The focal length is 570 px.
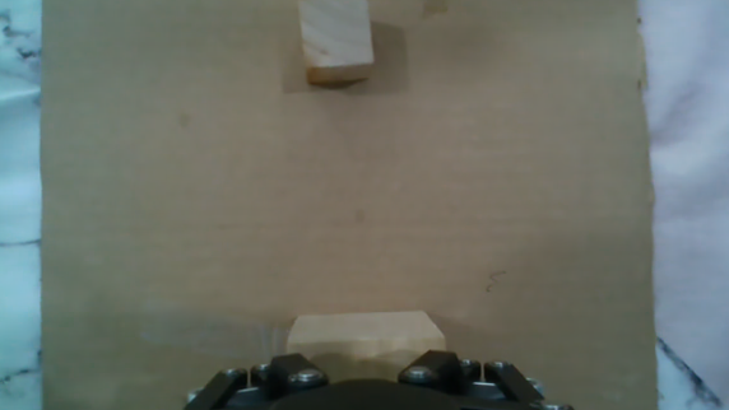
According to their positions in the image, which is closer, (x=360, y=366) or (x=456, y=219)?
(x=360, y=366)

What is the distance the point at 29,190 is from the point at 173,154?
0.221 feet

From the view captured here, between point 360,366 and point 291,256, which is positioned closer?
point 360,366

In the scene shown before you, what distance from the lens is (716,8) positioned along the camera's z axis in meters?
0.294

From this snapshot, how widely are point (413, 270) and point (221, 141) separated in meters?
0.110

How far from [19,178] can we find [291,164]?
124 millimetres

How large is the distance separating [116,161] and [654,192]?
0.262m

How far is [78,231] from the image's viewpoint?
26.8 cm

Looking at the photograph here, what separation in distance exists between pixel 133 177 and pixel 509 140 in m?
0.180

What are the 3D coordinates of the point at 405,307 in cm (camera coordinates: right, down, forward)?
(2.0, 4.9, 27.6)

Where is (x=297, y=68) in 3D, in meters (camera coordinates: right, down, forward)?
(-0.032, -0.066, 0.276)

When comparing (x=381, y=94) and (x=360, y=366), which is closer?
(x=360, y=366)

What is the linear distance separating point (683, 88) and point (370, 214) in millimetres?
173

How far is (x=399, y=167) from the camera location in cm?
27.8

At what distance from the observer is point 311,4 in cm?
24.7

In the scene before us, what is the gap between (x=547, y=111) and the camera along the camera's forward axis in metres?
0.284

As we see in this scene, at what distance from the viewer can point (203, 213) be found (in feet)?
0.889

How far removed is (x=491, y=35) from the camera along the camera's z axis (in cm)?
28.3

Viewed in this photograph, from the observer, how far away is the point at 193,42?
0.274m

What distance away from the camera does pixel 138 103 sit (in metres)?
0.271

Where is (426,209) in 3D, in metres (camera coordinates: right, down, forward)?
(0.030, 0.002, 0.278)
